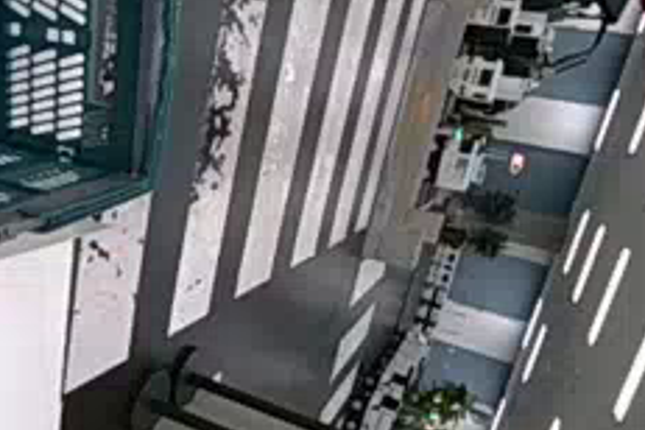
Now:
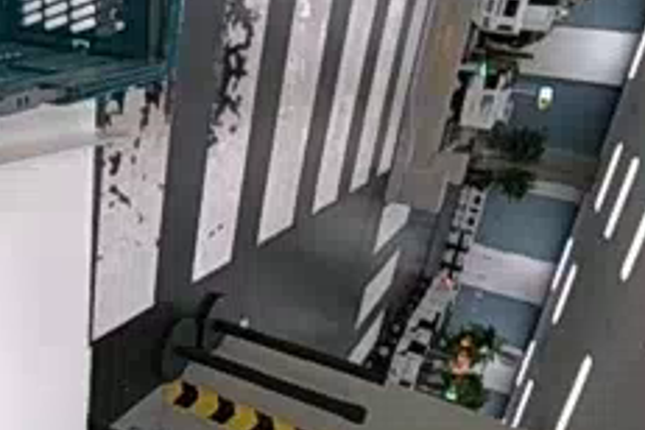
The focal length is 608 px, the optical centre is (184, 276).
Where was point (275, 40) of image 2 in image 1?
[259, 103]
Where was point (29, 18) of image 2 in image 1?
[16, 121]
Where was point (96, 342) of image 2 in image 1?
[67, 395]
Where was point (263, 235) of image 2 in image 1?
[241, 289]
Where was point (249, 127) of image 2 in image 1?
[231, 185]
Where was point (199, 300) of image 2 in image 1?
[174, 353]
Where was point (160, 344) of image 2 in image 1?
[131, 398]
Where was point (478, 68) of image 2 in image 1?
[454, 133]
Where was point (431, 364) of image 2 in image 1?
[403, 419]
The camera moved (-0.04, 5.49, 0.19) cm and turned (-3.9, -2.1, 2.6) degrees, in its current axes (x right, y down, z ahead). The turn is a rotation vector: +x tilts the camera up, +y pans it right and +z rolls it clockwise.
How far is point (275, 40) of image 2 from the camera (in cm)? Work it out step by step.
In image 1: (259, 103)
Lens distortion: small
Corrected for the turn = (259, 103) rotated by (3.9, 2.1, -2.6) degrees = (275, 52)
Shift in y = 52 - 40 = 12 px
Pixels from centre = 52 - 276 = -224 px
Depth = (focal length * move down - pixels from centre * move ahead) / shift = (608 * 5.49 - (-224) * 0.19) / 12 = (3337.92 - (-42.56)) / 12 = 3380.48 / 12 = 281.7 cm
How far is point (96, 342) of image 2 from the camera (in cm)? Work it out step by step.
In image 1: (67, 395)
Lens distortion: small
Corrected for the turn = (67, 395) rotated by (3.9, 2.1, -2.6) degrees = (96, 357)
Shift in y = 357 - 342 = 15 px
Pixels from centre = 357 - 276 = 81 px
Depth = (focal length * move down - pixels from centre * move ahead) / shift = (608 * 5.49 - 81 * 0.19) / 15 = (3337.92 - 15.39) / 15 = 3322.53 / 15 = 221.5 cm
